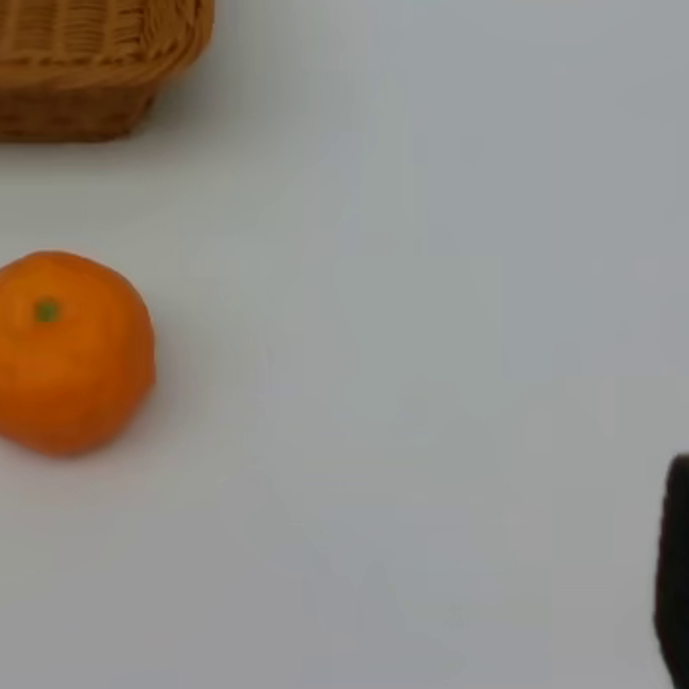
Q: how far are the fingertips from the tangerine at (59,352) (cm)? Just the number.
28.8
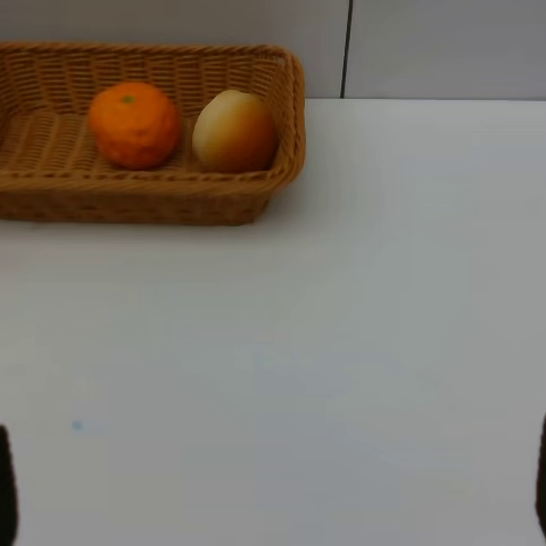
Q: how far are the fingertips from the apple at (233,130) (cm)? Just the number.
43.0
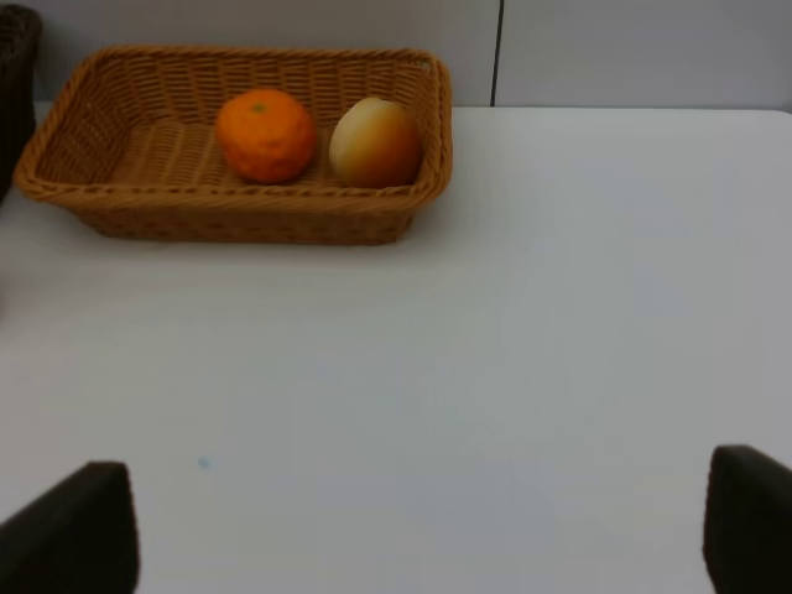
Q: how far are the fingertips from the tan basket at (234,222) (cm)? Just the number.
43.4
